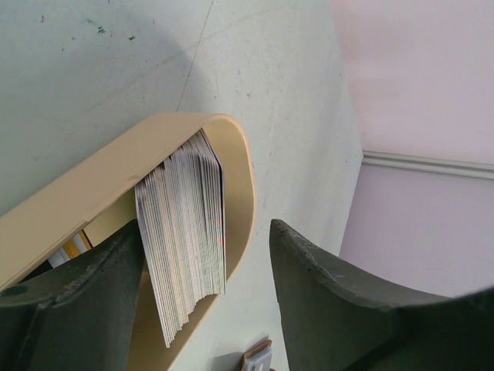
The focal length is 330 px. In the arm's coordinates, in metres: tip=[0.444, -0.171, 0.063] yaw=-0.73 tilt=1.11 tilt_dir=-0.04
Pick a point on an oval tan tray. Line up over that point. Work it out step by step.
Oval tan tray: pixel (86, 199)
Spot straight below the gripper: (198, 224)
Offset right in the picture ≈ -0.046 m
Offset up in the picture ≈ 0.022 m
Picture right, in the arm's axes = (cos(yaw), sin(yaw)) = (cos(-0.73), sin(-0.73)) = (0.745, -0.667)
Picture up, in the arm's axes = (-sin(yaw), cos(yaw)) = (0.667, 0.745)
Move = offset right × picture right + offset up × picture up = -0.046 × (0.745, -0.667) + 0.022 × (0.667, 0.745) = (-0.020, 0.047) m
Goal = tip + move = (0.444, -0.171) + (-0.020, 0.047) = (0.424, -0.124) m
Length of the move = √((-0.020)² + 0.047²) = 0.051 m
Lined up already (within 0.02 m)? 0.051 ≥ 0.02, so no
